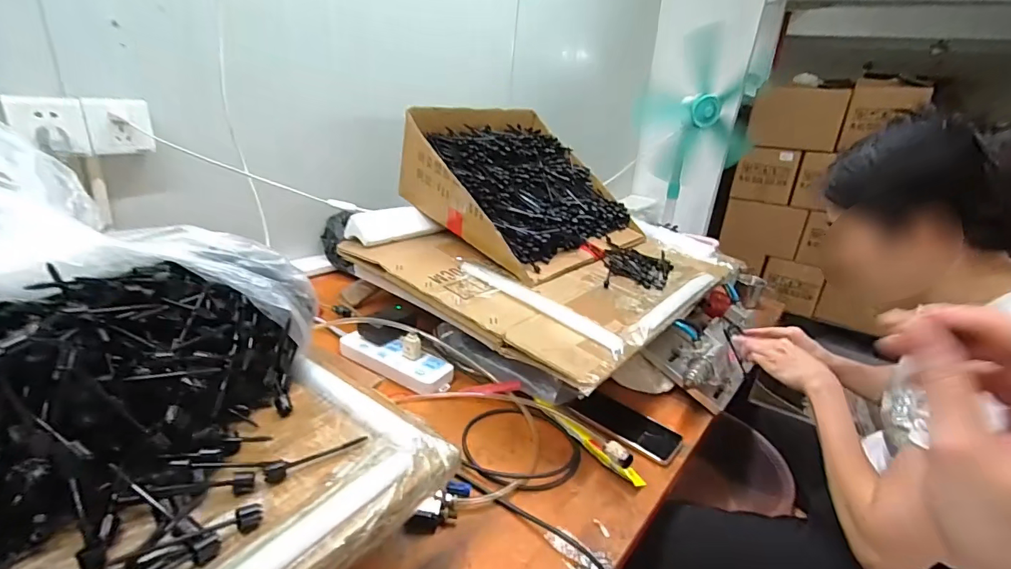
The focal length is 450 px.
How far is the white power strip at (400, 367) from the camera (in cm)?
75.6
